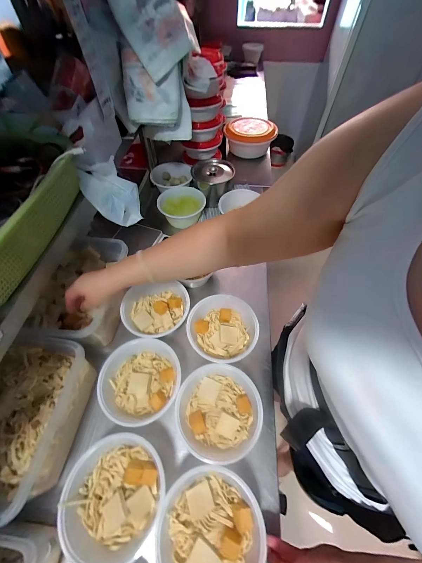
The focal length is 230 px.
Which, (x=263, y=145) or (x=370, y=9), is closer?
(x=263, y=145)

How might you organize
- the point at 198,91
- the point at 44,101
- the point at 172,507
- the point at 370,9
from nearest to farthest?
the point at 172,507, the point at 44,101, the point at 198,91, the point at 370,9

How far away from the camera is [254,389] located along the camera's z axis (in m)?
0.47

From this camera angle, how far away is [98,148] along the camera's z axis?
0.50 m

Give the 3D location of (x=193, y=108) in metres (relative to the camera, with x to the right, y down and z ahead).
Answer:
(-0.059, -0.577, 0.760)

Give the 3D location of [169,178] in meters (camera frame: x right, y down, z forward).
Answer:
(-0.170, -0.420, 0.931)

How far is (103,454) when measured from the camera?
424 mm

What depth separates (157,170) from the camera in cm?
89.0

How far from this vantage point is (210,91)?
2.331 feet

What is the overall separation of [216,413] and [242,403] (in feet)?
0.19

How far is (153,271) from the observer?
418 mm

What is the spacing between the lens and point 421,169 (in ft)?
0.50

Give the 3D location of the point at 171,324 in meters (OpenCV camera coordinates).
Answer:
(-0.098, 0.106, 0.563)

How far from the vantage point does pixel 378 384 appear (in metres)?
0.17

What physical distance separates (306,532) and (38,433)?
1.03m

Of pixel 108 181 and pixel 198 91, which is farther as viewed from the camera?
pixel 198 91

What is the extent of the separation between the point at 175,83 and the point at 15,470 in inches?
34.93

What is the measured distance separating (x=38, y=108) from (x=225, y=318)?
1.873 ft

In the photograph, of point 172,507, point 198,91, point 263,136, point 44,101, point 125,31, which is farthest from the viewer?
point 263,136

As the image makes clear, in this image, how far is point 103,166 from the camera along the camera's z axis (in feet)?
1.62

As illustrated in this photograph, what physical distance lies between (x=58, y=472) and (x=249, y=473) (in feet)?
1.18

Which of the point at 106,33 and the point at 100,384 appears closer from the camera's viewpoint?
the point at 100,384

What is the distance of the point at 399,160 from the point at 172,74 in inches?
25.59
